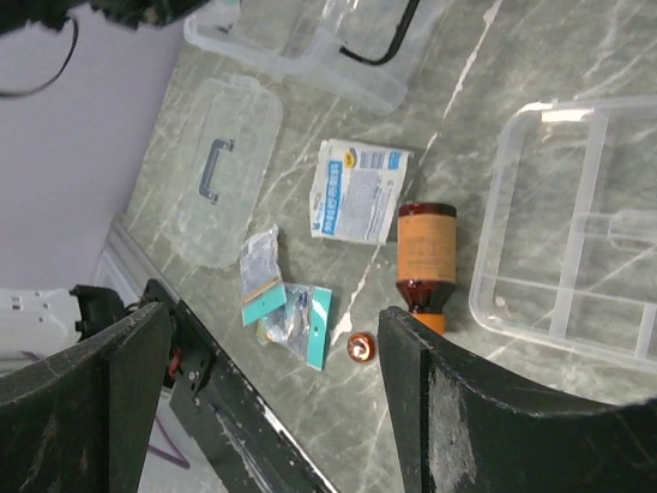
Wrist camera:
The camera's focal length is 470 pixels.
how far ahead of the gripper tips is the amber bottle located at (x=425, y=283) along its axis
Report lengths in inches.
It's 4.7 inches.
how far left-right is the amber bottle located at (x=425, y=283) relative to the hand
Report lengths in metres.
For the amber bottle located at (x=425, y=283): 0.099 metres to the right.
